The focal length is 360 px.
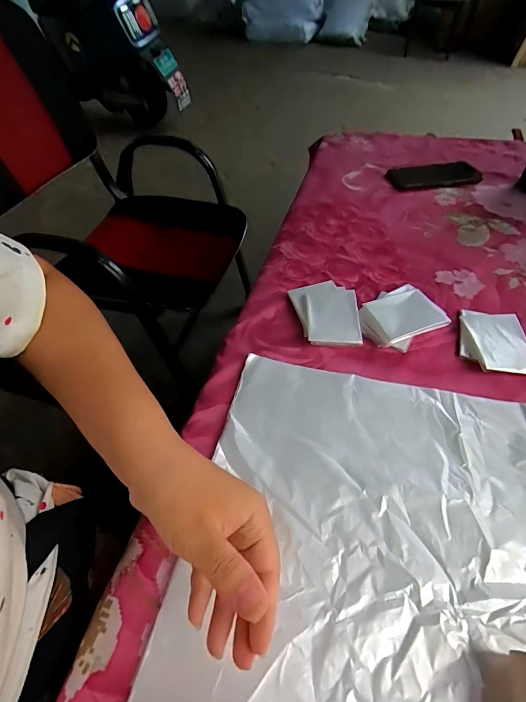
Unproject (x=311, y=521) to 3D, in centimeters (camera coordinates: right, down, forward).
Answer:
(4.1, 14.3, 30.1)

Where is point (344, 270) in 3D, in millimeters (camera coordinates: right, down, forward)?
(116, -114, 509)

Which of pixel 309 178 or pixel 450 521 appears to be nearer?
pixel 450 521

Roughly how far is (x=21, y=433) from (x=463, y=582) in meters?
0.435

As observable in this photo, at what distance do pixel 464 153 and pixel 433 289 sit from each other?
0.441m

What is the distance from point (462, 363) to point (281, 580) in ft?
0.973

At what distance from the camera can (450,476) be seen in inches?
12.55

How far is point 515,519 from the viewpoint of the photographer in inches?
11.54

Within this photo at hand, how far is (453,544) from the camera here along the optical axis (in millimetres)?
283

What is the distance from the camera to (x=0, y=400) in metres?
0.377

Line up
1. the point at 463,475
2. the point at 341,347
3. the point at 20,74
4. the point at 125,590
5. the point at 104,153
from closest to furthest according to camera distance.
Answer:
the point at 125,590 < the point at 463,475 < the point at 341,347 < the point at 20,74 < the point at 104,153

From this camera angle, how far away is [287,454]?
1.117ft

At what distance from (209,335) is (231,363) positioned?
926 millimetres

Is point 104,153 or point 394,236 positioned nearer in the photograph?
point 394,236

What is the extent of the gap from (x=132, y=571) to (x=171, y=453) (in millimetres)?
151

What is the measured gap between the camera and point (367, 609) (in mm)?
259

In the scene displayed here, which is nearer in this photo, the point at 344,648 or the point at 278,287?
the point at 344,648

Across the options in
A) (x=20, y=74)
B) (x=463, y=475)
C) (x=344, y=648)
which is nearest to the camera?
(x=344, y=648)

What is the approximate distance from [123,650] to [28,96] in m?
1.061

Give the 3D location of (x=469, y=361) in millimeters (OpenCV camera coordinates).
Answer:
(234, 12, 404)

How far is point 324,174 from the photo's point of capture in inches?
26.82

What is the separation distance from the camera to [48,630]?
27.0cm

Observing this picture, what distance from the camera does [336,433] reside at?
1.161ft
